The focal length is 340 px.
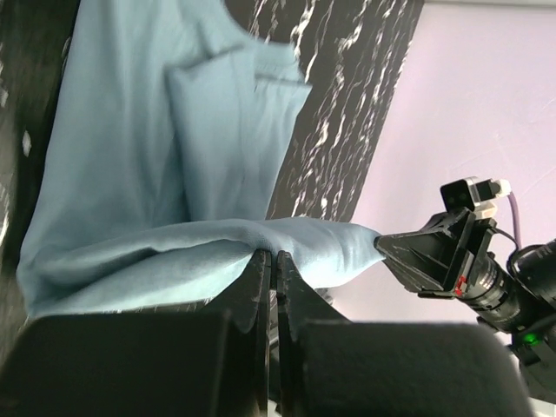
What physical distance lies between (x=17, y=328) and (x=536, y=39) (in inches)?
33.75

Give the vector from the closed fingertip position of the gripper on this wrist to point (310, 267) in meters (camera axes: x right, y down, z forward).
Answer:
(0.020, 0.014, 0.052)

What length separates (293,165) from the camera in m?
0.47

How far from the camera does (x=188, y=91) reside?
27.7cm

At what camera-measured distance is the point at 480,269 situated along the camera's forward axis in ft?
1.12

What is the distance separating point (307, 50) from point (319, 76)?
0.05 meters

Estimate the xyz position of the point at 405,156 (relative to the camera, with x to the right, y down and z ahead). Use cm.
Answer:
(27.8, -12.1, 74.6)

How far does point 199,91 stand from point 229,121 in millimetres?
52

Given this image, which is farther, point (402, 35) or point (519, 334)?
point (402, 35)

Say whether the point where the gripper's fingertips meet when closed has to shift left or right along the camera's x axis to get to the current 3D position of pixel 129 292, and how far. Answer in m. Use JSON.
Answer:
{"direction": "left", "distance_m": 0.095}

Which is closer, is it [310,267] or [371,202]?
[310,267]

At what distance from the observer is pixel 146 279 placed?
21.5cm

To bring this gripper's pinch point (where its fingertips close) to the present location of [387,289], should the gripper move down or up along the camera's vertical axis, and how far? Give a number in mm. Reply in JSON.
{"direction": "down", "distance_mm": 164}

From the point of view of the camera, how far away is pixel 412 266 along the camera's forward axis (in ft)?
1.11

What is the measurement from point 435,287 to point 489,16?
608mm

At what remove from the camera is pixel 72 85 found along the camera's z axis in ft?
0.69

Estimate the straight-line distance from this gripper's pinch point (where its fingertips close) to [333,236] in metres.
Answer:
0.11

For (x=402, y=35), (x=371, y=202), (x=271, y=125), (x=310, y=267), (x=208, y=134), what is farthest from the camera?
(x=371, y=202)

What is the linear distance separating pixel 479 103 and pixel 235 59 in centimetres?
57.3

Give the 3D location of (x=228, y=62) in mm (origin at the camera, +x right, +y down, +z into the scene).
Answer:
(-45, -133, 299)

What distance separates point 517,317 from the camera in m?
0.36

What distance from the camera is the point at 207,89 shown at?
0.29 m

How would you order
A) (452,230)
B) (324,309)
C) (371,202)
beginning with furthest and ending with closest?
(371,202)
(452,230)
(324,309)

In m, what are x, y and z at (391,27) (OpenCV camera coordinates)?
(0.192, -0.316, 0.576)

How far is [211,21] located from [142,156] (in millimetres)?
124

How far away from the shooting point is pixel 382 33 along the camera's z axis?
55.5 centimetres

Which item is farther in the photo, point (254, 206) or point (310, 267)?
point (254, 206)
